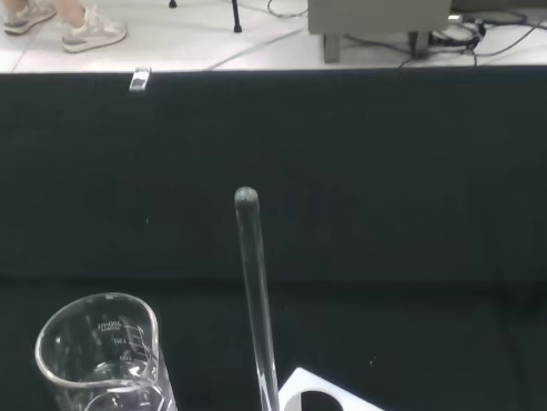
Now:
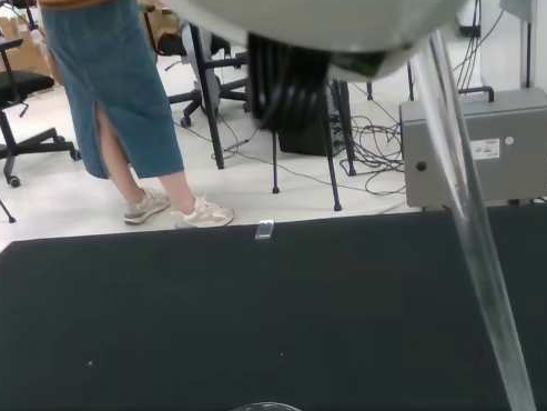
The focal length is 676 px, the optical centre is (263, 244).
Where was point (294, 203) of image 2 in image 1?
[192, 20]
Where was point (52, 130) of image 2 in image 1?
out of view
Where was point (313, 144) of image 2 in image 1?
out of view
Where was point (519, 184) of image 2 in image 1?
[418, 18]
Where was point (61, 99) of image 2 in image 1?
out of view
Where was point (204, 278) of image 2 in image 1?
[73, 133]
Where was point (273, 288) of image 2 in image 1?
[144, 148]
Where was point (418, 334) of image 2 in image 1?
[278, 206]
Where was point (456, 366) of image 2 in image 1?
[308, 239]
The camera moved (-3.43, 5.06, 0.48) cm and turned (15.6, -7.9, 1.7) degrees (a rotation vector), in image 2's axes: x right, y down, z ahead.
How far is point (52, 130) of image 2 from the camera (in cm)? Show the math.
Match in image 1: out of view, so can't triangulate
Depth by eye ≈ 391.6 cm
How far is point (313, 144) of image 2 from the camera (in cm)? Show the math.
Match in image 1: out of view, so can't triangulate
Depth by eye ≈ 316.0 cm
